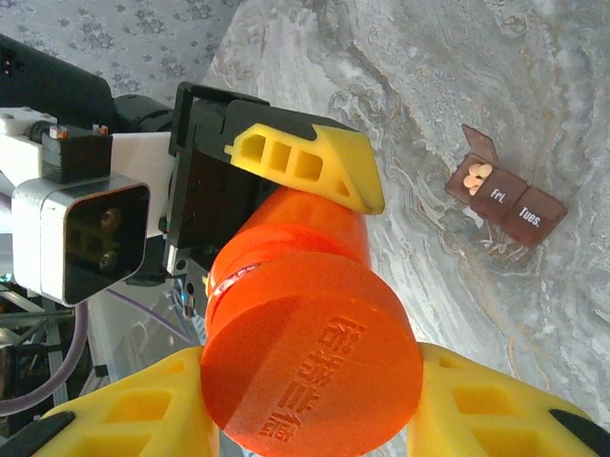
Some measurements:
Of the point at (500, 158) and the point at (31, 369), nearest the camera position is the point at (500, 158).
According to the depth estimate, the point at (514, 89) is 30.7 cm from the camera.
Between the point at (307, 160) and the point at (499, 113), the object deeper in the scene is the point at (499, 113).
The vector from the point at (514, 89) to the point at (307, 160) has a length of 25.5 cm.
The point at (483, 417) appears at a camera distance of 6.0 cm.
